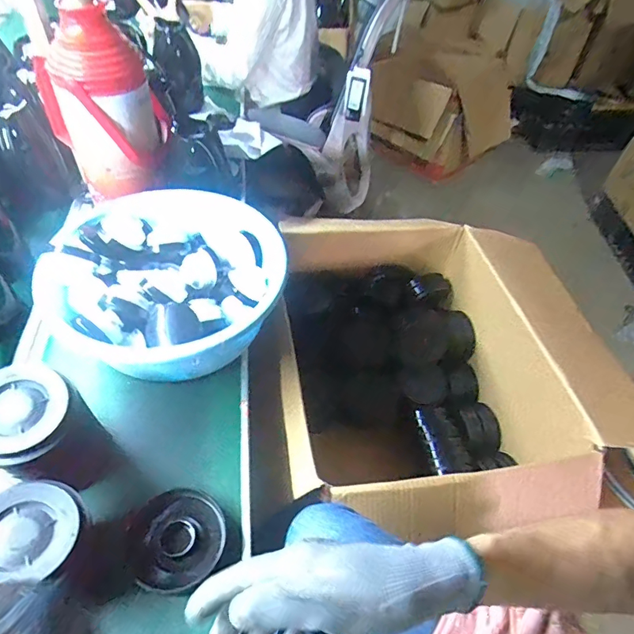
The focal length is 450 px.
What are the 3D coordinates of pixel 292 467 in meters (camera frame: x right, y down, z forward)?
(-0.038, 0.236, 0.682)

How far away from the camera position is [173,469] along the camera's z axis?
2.048ft

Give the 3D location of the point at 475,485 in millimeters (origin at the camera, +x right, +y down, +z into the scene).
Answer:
(231, 246, 646)

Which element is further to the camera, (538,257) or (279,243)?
(538,257)

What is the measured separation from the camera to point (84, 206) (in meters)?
0.96

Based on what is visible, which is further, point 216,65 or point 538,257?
point 216,65

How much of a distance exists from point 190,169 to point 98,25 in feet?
0.79

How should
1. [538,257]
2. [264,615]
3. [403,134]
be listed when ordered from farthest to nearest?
1. [403,134]
2. [538,257]
3. [264,615]

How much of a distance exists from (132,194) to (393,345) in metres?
0.68

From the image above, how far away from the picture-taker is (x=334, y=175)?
1415 millimetres

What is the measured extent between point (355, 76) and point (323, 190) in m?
0.35

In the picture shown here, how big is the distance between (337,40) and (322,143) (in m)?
0.63

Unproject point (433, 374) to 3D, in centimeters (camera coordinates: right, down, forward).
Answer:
(28.6, 14.4, 110.5)

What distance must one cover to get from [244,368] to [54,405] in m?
0.29

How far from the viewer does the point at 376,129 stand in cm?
240.0

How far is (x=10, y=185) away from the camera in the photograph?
2.805ft

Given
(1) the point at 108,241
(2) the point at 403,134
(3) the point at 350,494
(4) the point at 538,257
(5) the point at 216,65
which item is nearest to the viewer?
(3) the point at 350,494

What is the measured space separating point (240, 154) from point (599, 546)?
1.04 m

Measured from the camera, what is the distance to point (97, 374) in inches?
25.43

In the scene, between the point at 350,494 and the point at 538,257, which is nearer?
the point at 350,494

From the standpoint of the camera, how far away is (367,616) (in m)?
0.25

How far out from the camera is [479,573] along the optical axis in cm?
27.9

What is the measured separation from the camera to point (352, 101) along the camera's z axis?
126.5 cm
